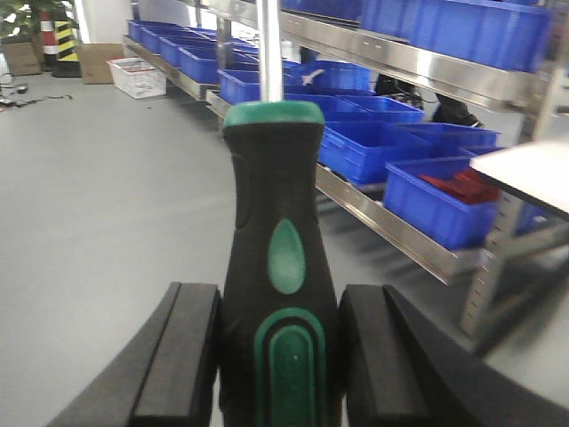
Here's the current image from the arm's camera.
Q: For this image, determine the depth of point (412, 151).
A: In camera coordinates, point (412, 151) has a depth of 1.79 m.
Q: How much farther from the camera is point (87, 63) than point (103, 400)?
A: The camera's distance to point (87, 63) is greater than its distance to point (103, 400) by 3.84 m.
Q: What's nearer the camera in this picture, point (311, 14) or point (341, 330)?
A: In the depth comparison of point (311, 14) and point (341, 330), the closer one is point (341, 330).
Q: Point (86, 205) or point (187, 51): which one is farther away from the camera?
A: Of point (86, 205) and point (187, 51), the camera is farther from point (187, 51).
